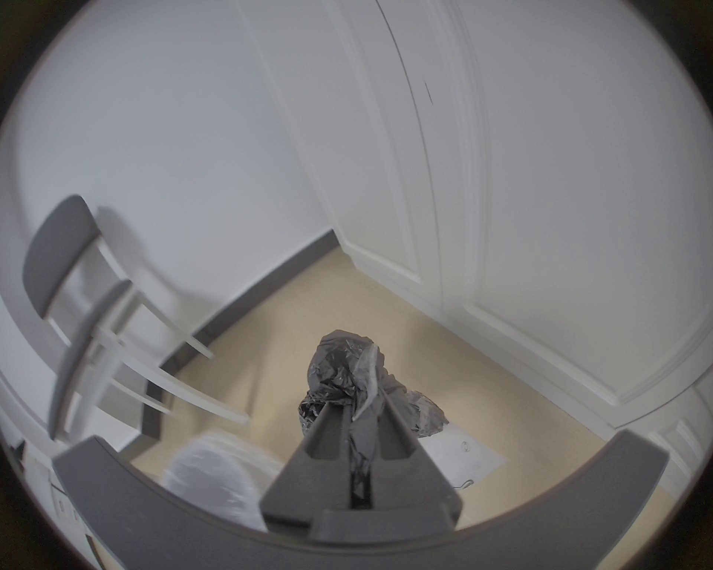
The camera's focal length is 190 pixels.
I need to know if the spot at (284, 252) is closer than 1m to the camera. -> Yes
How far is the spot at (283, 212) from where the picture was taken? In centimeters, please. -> 68.0
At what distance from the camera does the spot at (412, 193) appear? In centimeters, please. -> 24.7
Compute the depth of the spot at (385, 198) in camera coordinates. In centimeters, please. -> 30.2
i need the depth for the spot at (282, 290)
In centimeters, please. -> 78.6
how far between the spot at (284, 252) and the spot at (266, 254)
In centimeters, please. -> 7.2
